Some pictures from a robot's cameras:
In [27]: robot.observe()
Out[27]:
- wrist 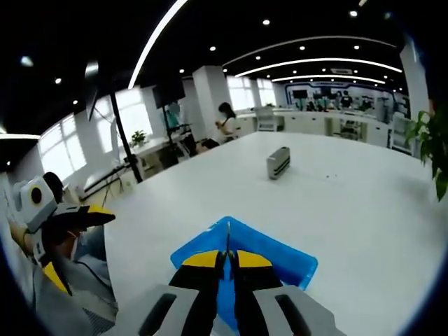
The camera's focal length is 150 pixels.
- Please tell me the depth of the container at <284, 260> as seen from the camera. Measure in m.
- 0.17m
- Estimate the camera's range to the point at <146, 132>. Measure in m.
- 3.70m
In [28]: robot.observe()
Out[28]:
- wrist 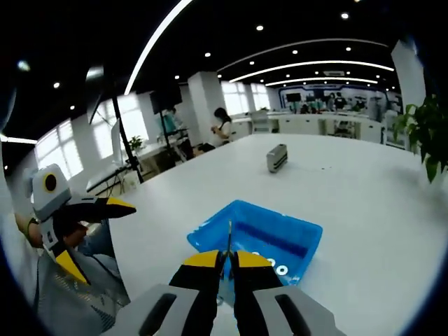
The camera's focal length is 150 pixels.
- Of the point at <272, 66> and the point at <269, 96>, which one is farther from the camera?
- the point at <269, 96>
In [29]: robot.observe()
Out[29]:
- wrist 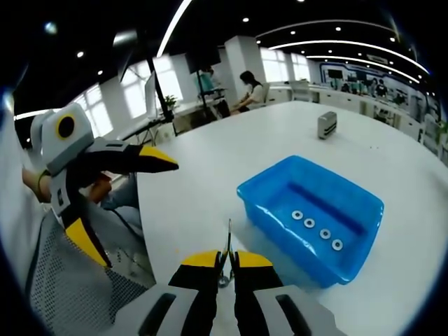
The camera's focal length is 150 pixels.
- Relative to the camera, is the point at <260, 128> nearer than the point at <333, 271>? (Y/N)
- N
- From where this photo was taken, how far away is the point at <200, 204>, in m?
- 0.25m
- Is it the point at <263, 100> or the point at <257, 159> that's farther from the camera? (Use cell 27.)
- the point at <263, 100>
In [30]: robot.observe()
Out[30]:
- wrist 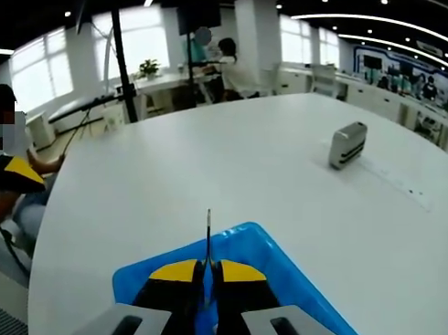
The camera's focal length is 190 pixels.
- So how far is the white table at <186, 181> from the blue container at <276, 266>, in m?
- 0.20m
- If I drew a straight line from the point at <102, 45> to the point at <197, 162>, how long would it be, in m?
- 4.28m
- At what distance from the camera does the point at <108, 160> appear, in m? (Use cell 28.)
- 3.08m
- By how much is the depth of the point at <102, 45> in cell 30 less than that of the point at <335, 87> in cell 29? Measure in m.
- 0.51m
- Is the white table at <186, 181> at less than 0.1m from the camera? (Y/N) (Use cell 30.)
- N
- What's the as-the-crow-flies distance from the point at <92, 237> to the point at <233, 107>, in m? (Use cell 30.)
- 0.60m
